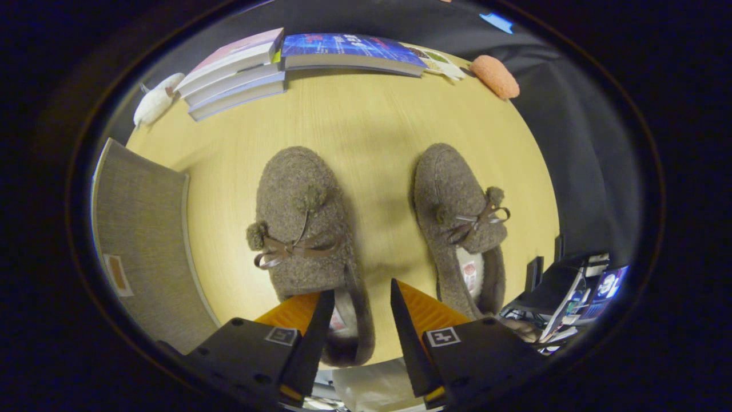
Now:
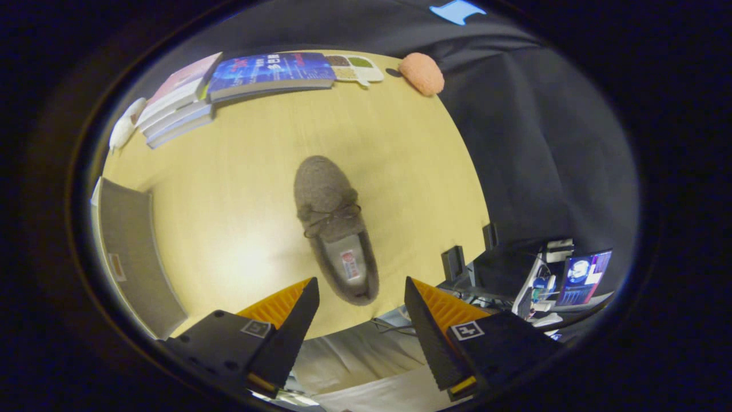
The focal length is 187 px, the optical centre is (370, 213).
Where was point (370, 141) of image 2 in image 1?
[472, 138]
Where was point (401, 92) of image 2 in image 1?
[482, 92]
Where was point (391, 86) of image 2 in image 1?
[471, 84]
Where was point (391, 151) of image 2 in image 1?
[490, 151]
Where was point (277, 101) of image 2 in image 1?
[365, 81]
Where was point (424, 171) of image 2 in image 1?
[517, 177]
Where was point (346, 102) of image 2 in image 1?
[440, 93]
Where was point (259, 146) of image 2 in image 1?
[354, 126]
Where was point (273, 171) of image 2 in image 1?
[376, 158]
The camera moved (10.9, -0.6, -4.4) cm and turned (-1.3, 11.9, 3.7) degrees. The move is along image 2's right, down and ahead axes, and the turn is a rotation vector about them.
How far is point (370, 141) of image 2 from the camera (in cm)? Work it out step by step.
Same point in image 1: (472, 138)
Lens distortion: too large to triangulate
Depth by eye ≈ 33.9 cm
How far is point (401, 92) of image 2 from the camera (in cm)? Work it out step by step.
Same point in image 1: (482, 92)
Lens distortion: too large to triangulate
Depth by eye ≈ 40.4 cm
